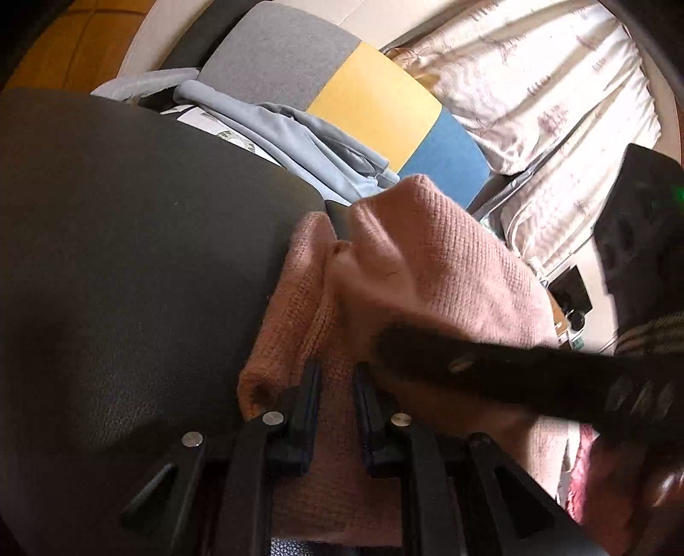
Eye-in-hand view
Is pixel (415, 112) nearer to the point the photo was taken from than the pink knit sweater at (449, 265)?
no
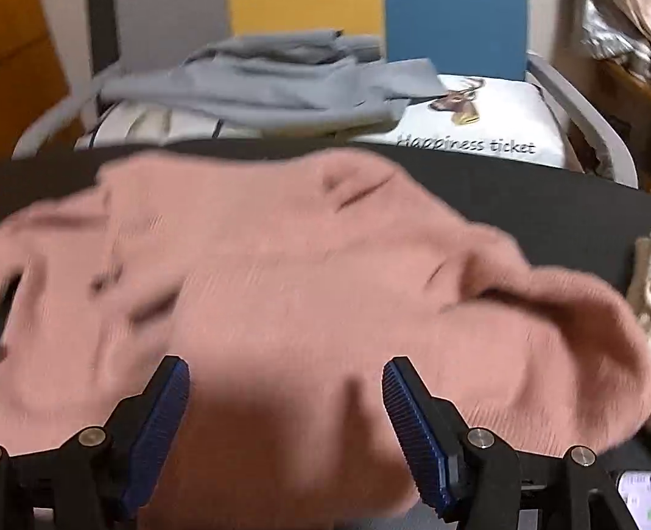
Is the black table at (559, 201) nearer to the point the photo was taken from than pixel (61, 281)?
no
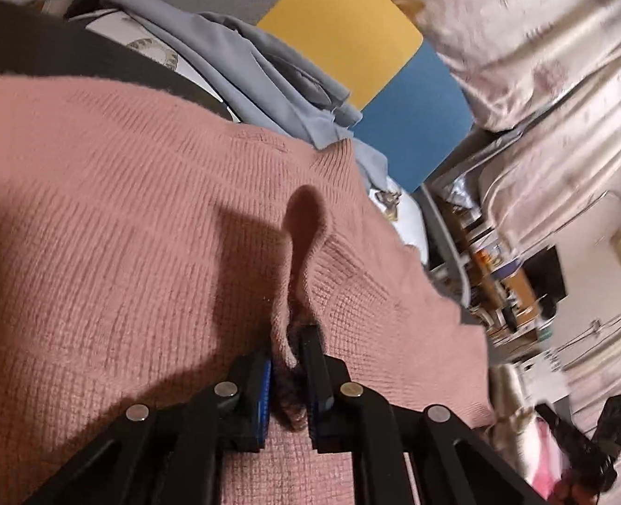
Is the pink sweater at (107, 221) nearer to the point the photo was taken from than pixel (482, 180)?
yes
